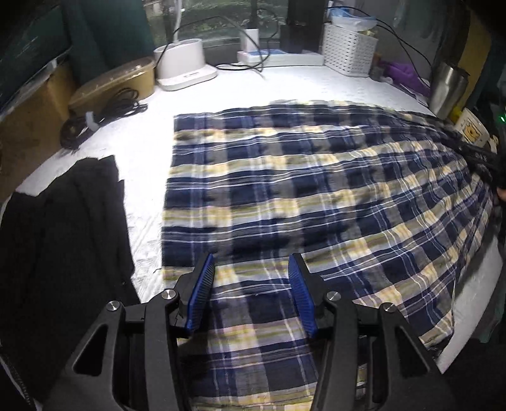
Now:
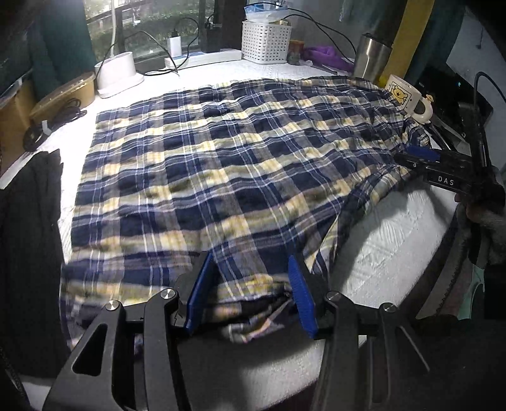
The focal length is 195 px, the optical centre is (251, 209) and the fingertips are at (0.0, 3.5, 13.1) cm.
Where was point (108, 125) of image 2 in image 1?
[195, 136]
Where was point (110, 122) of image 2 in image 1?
[197, 133]
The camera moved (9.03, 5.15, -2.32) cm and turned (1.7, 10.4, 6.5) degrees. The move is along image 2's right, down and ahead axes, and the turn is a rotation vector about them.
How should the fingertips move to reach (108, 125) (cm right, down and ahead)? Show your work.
In image 1: (195, 136)
Lens distortion: too large to triangulate
Estimated depth ≈ 18.1 cm
Right of the camera ≈ -18.2 cm
Down from the camera ≈ -10.7 cm
Offset = (right, down, depth) − fingertips = (-18.2, -10.7, 18.1) − (0.0, 3.5, 13.1) = (-18.2, -14.2, 5.0) cm
If I closed now, would that point be between the fingertips? no
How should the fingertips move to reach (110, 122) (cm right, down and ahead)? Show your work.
In image 1: (197, 133)
Lens distortion: too large to triangulate
Estimated depth ≈ 18.3 cm
Right of the camera ≈ -18.2 cm
Down from the camera ≈ -11.2 cm
Offset = (right, down, depth) − fingertips = (-18.2, -11.2, 18.3) − (0.0, 3.5, 13.1) = (-18.2, -14.7, 5.2) cm
If I closed now, would that point be between the fingertips? no
